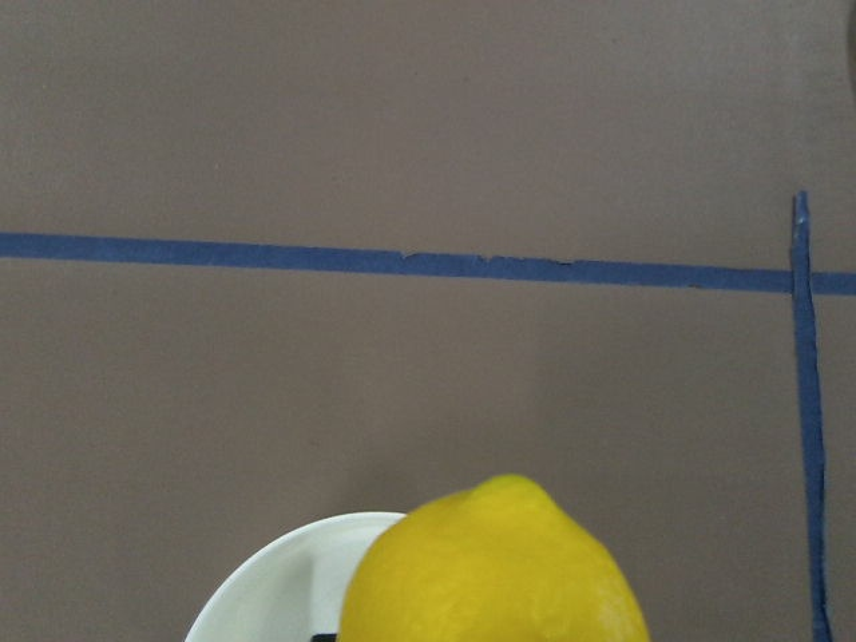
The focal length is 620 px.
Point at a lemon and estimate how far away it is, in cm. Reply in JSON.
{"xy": [488, 562], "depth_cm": 14.5}
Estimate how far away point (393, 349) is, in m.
0.242
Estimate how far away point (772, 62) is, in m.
0.271
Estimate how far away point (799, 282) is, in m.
0.257
